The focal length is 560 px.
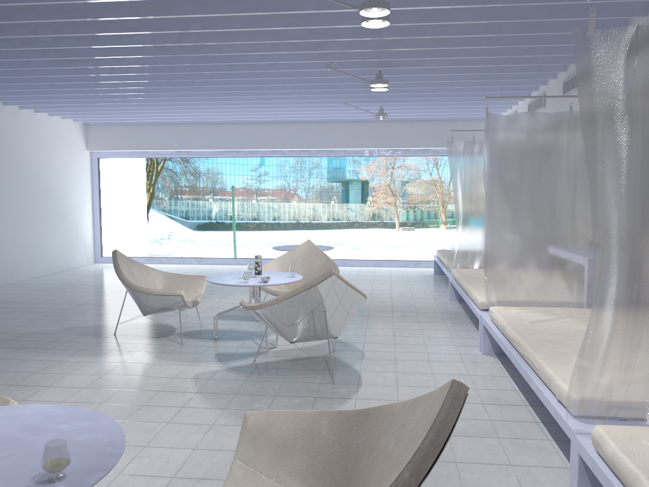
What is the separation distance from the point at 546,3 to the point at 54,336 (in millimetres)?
4641

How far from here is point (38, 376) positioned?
3.83 metres

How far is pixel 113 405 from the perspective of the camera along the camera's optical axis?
3.31 metres

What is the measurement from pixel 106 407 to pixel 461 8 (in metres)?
3.51

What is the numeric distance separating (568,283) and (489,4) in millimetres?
2131

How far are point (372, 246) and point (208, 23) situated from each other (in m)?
7.50

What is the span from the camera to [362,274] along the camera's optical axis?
28.6ft

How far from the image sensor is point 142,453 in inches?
106

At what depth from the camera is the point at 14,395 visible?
3.48 metres

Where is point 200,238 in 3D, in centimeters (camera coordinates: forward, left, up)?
(1162, 256, 11)

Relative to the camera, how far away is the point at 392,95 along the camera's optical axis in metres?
7.14

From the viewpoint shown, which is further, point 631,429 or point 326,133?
point 326,133

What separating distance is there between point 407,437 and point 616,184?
4.15 ft

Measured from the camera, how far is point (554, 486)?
239 centimetres

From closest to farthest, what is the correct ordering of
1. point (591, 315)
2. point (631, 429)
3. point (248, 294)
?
1. point (631, 429)
2. point (591, 315)
3. point (248, 294)

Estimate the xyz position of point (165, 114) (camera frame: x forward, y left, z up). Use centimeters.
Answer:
(857, 243, 197)

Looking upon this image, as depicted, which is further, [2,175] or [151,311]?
[2,175]

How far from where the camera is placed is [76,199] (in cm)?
955

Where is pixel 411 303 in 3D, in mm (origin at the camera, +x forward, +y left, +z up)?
(6426, -996, -685)

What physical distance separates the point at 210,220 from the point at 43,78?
18.4 feet

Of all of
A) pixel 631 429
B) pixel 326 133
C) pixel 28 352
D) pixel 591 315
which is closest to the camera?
pixel 631 429

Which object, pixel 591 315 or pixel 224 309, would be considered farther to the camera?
pixel 224 309

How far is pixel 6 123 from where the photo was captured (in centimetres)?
777
